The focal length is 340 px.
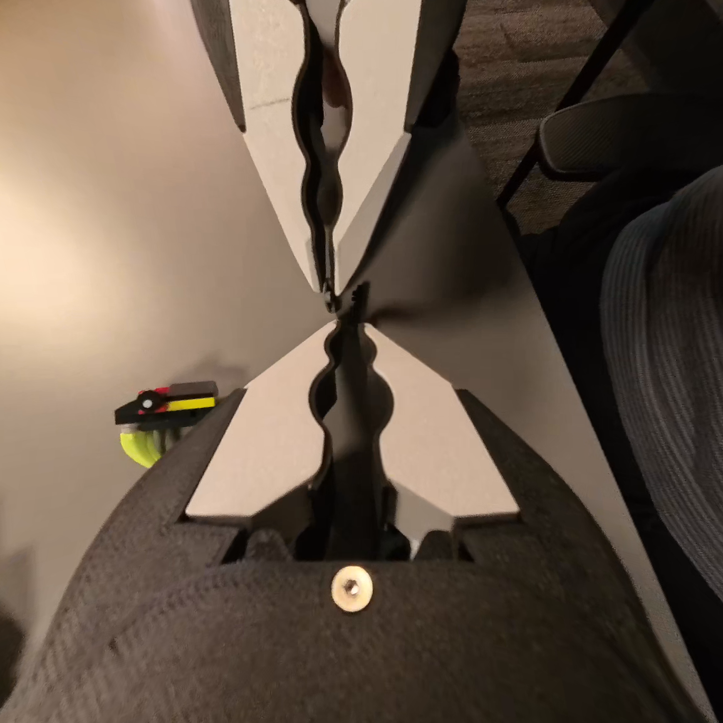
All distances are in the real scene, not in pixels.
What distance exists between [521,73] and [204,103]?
4.859 feet

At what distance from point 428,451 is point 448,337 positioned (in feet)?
0.297

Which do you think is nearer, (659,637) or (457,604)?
(457,604)

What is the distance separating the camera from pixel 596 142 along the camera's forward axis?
1.007 feet

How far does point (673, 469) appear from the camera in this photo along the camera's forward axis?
17.6 cm

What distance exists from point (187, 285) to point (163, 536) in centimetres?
12.3

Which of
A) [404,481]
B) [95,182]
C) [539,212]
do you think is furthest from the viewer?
[539,212]

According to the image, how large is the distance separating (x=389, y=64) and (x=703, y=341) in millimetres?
190

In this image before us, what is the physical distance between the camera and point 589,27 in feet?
4.245

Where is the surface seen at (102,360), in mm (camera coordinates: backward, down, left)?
(-140, 0, 110)

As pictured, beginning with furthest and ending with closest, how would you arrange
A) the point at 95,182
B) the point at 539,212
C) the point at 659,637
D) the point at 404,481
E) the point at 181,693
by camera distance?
the point at 539,212
the point at 95,182
the point at 659,637
the point at 404,481
the point at 181,693

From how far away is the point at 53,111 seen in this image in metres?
0.172

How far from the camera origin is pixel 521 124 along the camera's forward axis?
1126 mm

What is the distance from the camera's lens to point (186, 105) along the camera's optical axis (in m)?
0.182

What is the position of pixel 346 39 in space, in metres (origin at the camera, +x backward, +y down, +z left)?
(-0.107, -0.103, 0.005)

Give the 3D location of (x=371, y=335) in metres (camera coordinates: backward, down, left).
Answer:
(-0.123, -0.009, -0.003)

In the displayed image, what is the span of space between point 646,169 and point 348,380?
13.49 inches

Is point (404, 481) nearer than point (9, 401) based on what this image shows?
Yes

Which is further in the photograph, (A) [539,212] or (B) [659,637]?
(A) [539,212]

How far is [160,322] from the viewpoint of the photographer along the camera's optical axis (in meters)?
0.147

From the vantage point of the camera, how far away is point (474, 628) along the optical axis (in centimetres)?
4.7

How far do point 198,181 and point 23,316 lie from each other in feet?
0.326

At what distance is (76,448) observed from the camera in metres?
0.129
